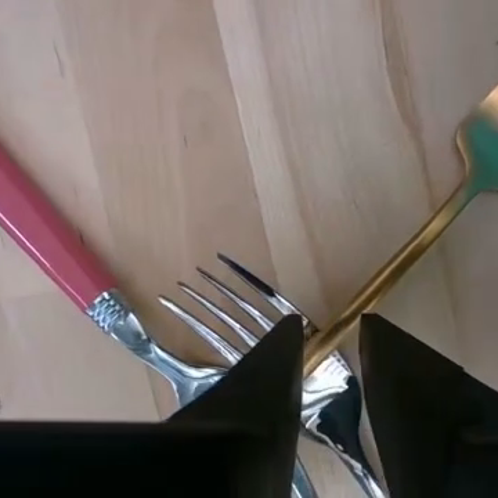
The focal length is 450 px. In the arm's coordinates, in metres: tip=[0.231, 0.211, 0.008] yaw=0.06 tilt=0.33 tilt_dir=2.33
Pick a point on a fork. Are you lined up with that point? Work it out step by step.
Fork: pixel (331, 388)
Where the gripper would land: (336, 316)
Gap right in the picture ≈ -0.001 m
Gap up in the picture ≈ -0.020 m
Picture right, in the arm's axes = (cos(yaw), sin(yaw)) = (cos(0.06), sin(0.06)) = (0.998, 0.060)
Picture up, in the arm's axes = (-sin(yaw), cos(yaw)) = (-0.060, 0.998)
Move = gap right * picture right + gap up * picture up = -0.001 * (0.998, 0.060) + (-0.020) * (-0.060, 0.998) = (0.000, -0.020) m
New position = tip + move = (0.231, 0.211) + (0.000, -0.020) = (0.231, 0.191) m
Length of the move = sqrt(0.000^2 + (-0.020)^2) = 0.02000 m
Lined up (within 0.02 m)? 0.02000 >= 0.02, so no
